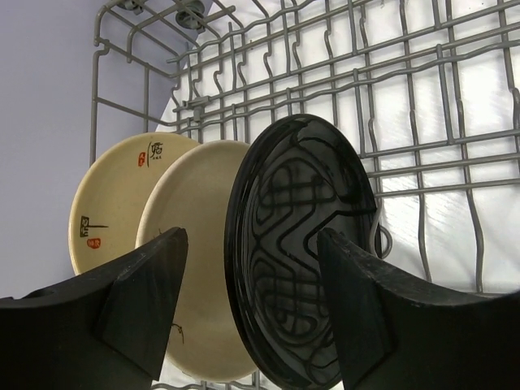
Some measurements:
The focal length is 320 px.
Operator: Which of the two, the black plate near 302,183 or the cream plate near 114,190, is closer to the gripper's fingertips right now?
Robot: the black plate
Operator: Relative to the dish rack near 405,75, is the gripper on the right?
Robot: no
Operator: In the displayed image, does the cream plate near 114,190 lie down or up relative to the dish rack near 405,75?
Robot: down
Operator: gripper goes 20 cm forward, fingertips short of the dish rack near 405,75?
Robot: no
